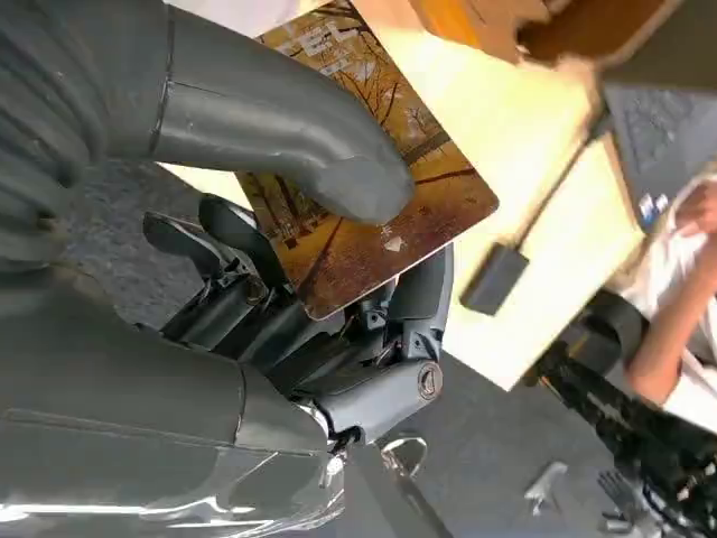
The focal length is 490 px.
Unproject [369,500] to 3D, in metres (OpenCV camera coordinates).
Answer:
(0.032, 0.655, 1.363)

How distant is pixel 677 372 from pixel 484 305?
615 millimetres

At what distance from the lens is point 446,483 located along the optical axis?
2.62m

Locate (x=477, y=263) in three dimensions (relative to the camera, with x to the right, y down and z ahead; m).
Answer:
(0.117, -0.005, 0.464)

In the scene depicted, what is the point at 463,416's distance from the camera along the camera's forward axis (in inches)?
92.15

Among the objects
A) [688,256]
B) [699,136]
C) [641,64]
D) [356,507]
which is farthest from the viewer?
[356,507]

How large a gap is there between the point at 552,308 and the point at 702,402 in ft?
1.62

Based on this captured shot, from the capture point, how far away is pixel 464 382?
7.142 ft

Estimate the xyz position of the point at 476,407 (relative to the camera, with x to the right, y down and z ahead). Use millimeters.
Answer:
(591, 689, 2363)

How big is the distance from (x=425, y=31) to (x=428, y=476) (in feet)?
8.22

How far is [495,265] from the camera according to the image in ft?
1.50

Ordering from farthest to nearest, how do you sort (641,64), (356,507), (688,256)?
1. (356,507)
2. (688,256)
3. (641,64)

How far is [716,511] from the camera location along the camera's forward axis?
5.351ft

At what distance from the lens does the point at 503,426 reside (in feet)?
8.67

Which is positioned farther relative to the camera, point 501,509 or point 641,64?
point 501,509

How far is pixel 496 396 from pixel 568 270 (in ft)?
6.60

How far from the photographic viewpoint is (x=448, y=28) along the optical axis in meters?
0.28

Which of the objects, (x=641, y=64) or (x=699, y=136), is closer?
(x=641, y=64)

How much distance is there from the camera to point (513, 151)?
40.9cm

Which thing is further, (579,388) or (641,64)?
(579,388)

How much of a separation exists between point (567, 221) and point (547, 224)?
0.03 metres

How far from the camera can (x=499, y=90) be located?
1.195ft

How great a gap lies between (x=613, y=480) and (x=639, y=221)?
1.67m
